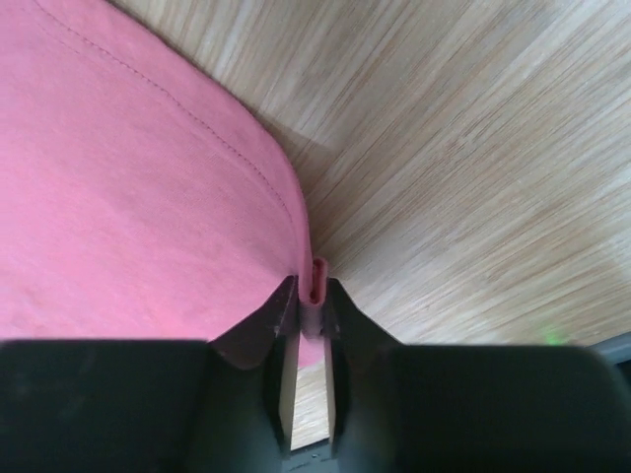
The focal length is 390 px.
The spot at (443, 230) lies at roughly 13.2cm from the camera.
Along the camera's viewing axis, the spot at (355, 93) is 10.9cm out.
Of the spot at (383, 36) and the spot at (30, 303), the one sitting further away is the spot at (30, 303).
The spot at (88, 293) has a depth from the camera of 21.3cm.
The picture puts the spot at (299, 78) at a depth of 11.0cm.
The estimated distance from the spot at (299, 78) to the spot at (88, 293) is 17.8cm.
